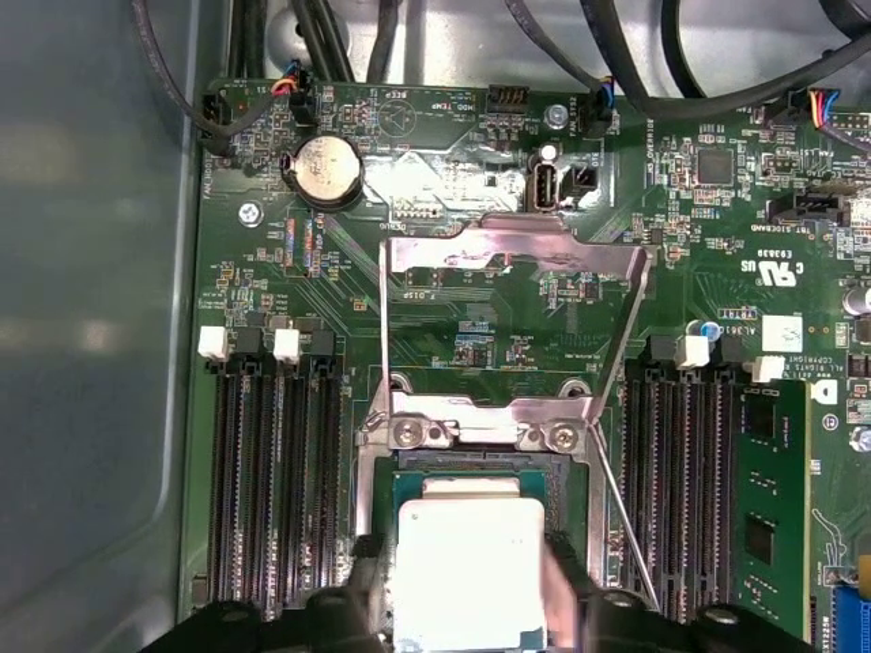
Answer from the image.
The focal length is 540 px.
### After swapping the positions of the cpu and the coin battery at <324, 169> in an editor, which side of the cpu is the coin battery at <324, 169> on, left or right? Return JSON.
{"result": "right"}

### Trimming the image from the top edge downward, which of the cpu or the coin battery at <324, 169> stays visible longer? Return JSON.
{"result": "the cpu"}

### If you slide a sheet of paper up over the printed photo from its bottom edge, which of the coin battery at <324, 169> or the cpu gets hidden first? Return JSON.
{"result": "the cpu"}

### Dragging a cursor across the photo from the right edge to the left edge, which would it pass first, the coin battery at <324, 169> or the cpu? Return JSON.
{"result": "the cpu"}

